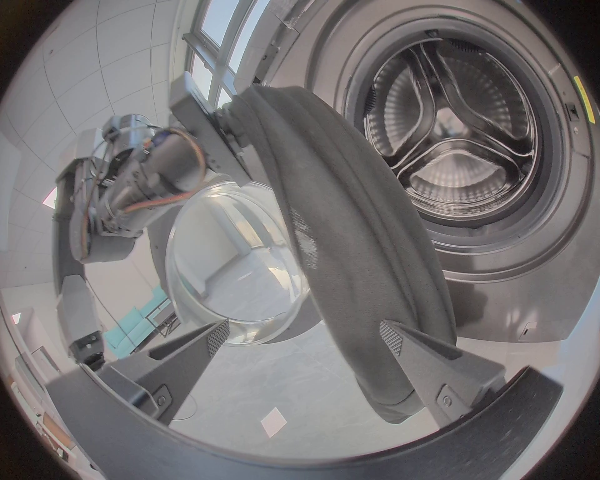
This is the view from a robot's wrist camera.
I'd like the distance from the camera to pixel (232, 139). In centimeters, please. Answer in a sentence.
Its depth is about 10.4 cm.

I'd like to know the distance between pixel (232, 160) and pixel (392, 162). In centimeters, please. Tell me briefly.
roughly 52.1 cm

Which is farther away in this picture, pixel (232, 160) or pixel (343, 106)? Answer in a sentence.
Pixel (343, 106) is further.

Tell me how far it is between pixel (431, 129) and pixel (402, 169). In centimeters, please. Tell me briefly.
Close to 15.7 cm.

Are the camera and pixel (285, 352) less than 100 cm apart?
Yes

